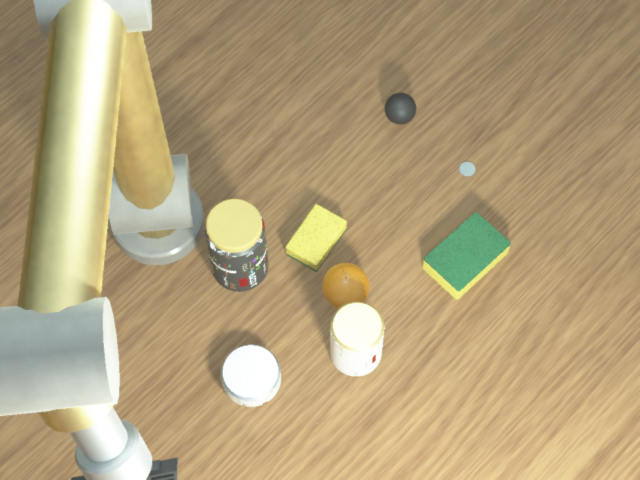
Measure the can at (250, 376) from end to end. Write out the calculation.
Physical span ≈ 8.8 cm
Edge pixels: (250, 344), (250, 406)
Apparent span = 406 - 344 = 62 px
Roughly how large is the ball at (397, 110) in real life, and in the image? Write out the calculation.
Physical span ≈ 4.8 cm
Edge pixels: (389, 119), (411, 97)
Apparent span = √((411 - 389)² + (119 - 97)²) = 31 px
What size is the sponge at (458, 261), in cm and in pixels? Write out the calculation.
Physical span ≈ 11.9 cm
Edge pixels: (437, 281), (495, 228)
Apparent span = √((495 - 437)² + (281 - 228)²) = 79 px
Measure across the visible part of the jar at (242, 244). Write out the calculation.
Physical span ≈ 7.9 cm
Edge pixels: (208, 248), (265, 242)
Apparent span = √((265 - 208)² + (248 - 242)²) = 57 px
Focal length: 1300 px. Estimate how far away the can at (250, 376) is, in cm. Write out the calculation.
Distance = focal length × physical span / apparent span = 1300 × 8.8 / 62 = 184.5 cm
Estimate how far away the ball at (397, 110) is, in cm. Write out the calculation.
Distance = focal length × physical span / apparent span = 1300 × 4.8 / 31 = 201.3 cm
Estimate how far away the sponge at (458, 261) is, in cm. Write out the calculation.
Distance = focal length × physical span / apparent span = 1300 × 11.9 / 79 = 195.8 cm
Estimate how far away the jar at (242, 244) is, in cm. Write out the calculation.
Distance = focal length × physical span / apparent span = 1300 × 7.9 / 57 = 180.2 cm
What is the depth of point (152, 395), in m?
1.86
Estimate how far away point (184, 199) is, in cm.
183.8
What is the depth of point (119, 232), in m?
1.88
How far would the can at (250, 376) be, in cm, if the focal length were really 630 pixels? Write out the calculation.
Distance = focal length × physical span / apparent span = 630 × 8.8 / 62 = 89.4 cm
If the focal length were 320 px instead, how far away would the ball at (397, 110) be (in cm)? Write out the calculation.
Distance = focal length × physical span / apparent span = 320 × 4.8 / 31 = 49.5 cm
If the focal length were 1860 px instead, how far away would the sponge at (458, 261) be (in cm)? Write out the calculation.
Distance = focal length × physical span / apparent span = 1860 × 11.9 / 79 = 280.2 cm
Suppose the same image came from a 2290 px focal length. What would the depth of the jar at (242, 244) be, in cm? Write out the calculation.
Distance = focal length × physical span / apparent span = 2290 × 7.9 / 57 = 317.4 cm
